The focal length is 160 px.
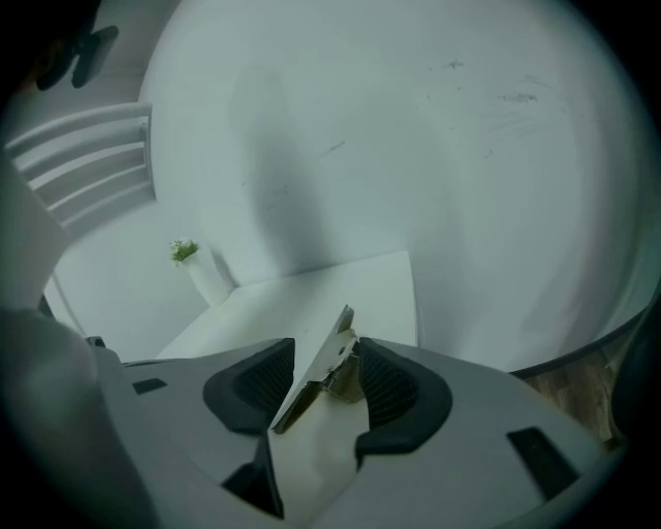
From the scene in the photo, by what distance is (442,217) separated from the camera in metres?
0.30

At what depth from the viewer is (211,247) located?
67.6cm

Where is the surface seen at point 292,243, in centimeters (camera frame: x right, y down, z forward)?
(-12.2, -6.3, 48.2)

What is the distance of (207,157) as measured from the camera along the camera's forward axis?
42.7 centimetres

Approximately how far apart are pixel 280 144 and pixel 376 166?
255mm

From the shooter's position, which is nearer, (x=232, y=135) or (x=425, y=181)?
(x=425, y=181)

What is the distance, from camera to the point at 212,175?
45.9 cm

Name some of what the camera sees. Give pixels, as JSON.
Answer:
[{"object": "clip", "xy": [319, 371]}]

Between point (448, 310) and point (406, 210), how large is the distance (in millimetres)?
329

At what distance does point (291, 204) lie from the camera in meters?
0.42

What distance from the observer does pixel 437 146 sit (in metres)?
0.23

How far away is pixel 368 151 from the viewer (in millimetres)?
290

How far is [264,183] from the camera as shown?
1.349 ft

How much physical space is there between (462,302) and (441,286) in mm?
90

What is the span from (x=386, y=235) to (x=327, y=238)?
0.16 m

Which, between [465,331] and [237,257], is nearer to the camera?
[465,331]

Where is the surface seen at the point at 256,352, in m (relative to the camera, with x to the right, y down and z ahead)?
(-0.037, 0.044, 0.066)

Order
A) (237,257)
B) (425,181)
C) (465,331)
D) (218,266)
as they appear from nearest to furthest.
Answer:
(425,181) < (465,331) < (237,257) < (218,266)
